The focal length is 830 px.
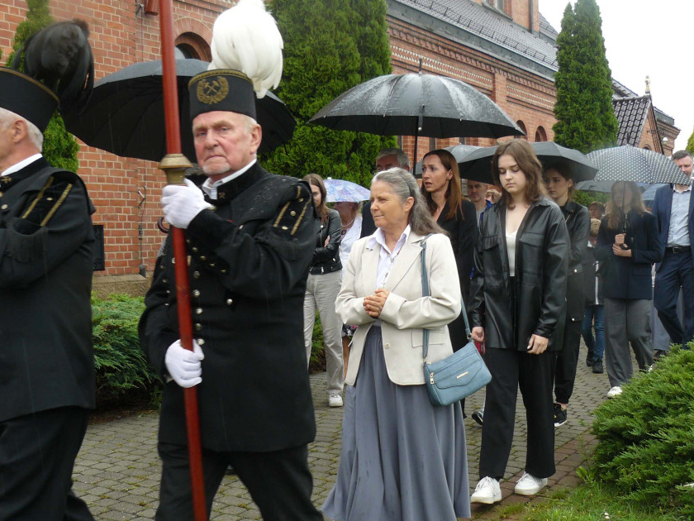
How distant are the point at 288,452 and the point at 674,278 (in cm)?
713

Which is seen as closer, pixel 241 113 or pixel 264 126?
pixel 241 113

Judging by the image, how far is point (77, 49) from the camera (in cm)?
307

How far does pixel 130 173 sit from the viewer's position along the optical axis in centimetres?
1107

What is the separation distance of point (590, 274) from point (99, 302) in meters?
4.94

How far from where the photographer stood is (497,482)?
498 centimetres

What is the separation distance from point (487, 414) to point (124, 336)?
3.66 meters

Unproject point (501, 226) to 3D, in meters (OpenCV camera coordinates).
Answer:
(0.98, -0.22, 5.30)

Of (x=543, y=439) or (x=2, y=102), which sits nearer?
(x=2, y=102)

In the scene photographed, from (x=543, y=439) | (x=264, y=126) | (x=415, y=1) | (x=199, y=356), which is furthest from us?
(x=415, y=1)

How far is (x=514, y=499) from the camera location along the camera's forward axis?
5052 mm

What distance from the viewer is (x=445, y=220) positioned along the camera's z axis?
634cm

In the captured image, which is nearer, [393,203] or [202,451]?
[202,451]

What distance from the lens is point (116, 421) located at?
7.22 metres

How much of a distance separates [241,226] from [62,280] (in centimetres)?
69

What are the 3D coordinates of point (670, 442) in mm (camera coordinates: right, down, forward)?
(1837, 1030, 4718)

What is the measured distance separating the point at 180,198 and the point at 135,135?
2.41 metres

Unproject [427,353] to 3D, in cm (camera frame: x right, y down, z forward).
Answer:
(41, 47, 422)

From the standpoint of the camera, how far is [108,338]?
283 inches

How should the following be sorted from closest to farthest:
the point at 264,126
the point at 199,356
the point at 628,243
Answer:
the point at 199,356, the point at 264,126, the point at 628,243

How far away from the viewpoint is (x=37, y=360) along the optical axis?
2.82 metres

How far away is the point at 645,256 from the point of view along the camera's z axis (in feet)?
26.6

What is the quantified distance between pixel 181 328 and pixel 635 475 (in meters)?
3.18
